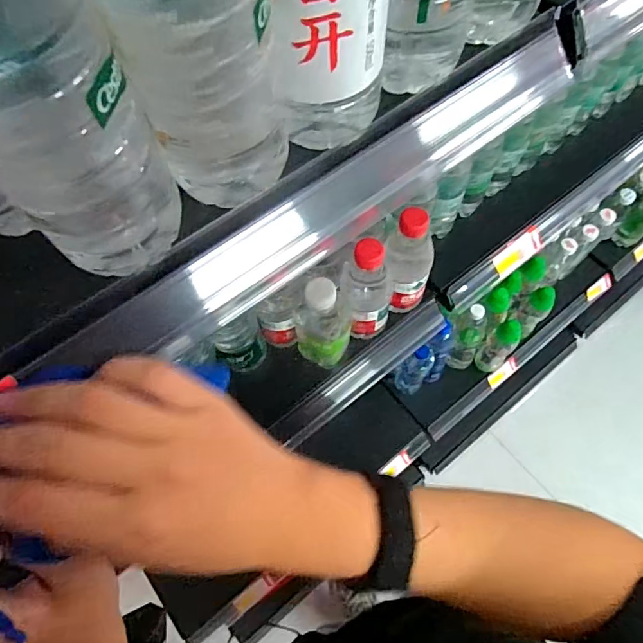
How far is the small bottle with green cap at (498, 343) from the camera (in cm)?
112.1
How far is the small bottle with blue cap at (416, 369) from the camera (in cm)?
109.4
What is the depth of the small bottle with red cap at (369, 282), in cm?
57.4
